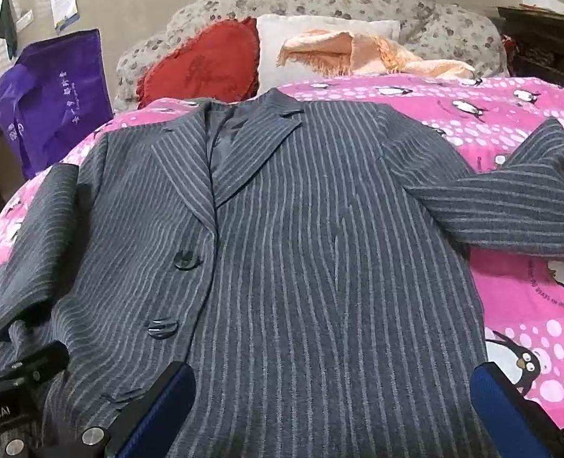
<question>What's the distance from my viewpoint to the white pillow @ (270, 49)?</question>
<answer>I'd say 0.821 metres.</answer>
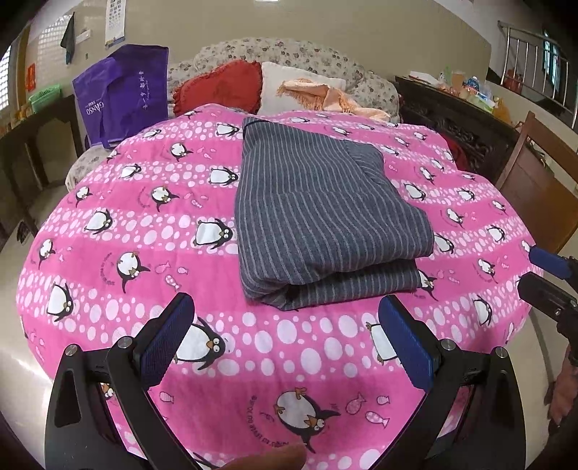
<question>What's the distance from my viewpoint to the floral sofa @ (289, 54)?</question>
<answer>I'd say 0.828 metres.</answer>
